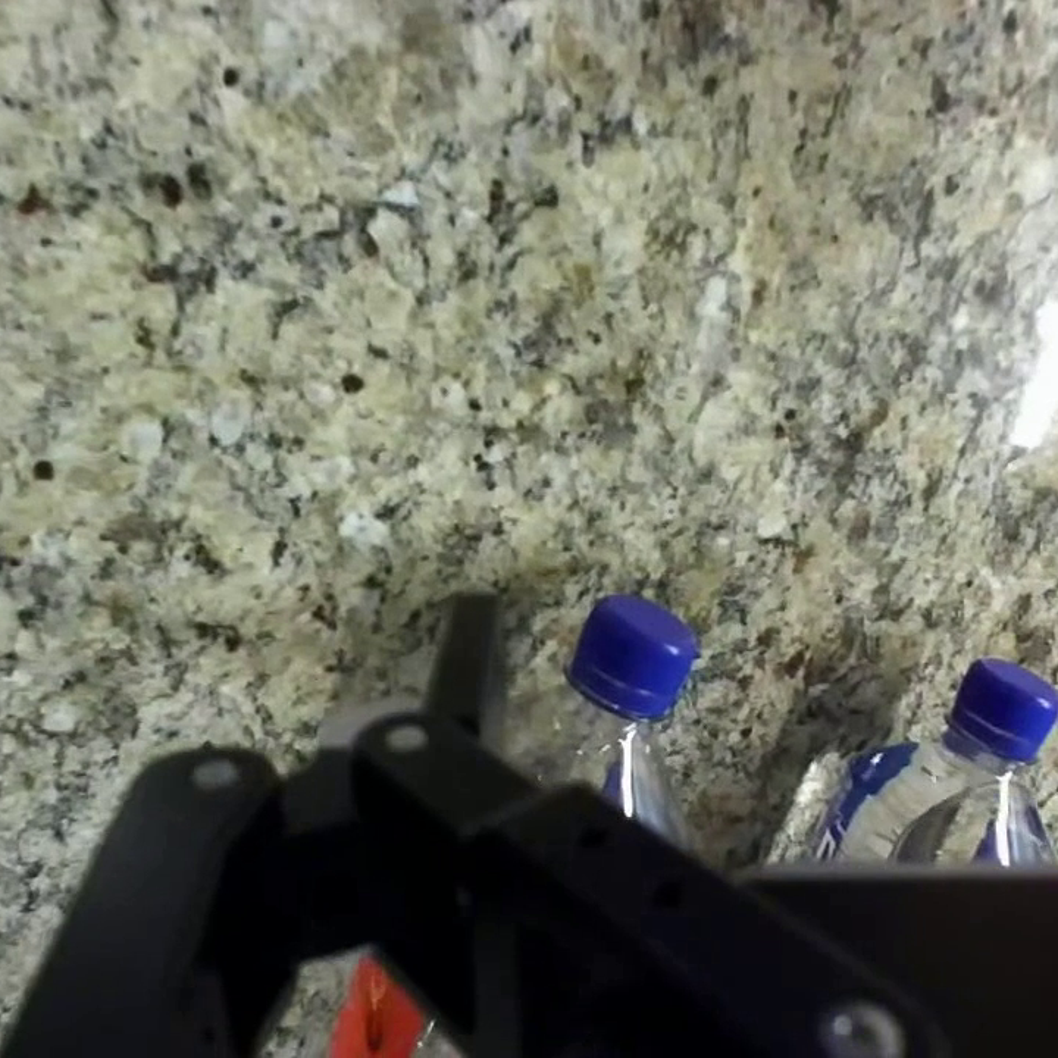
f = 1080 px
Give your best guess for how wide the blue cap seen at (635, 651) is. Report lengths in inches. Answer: Approx. 1.2 in.
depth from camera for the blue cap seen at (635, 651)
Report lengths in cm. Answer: Approx. 27.7 cm.
